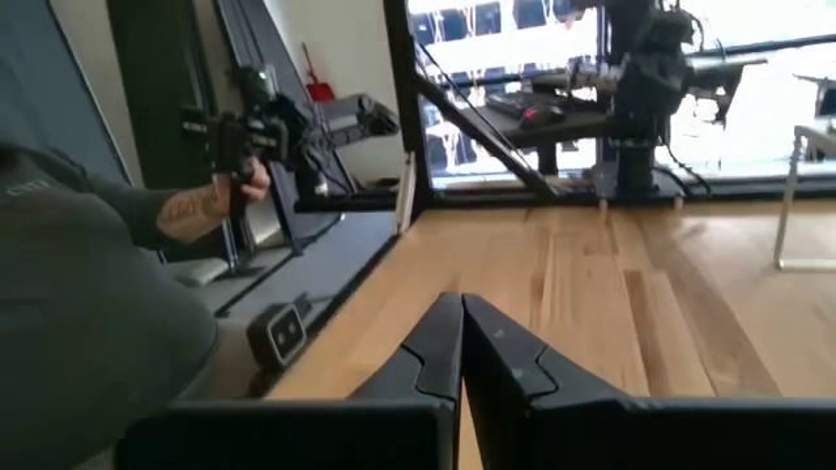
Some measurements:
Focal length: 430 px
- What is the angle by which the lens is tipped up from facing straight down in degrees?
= 68
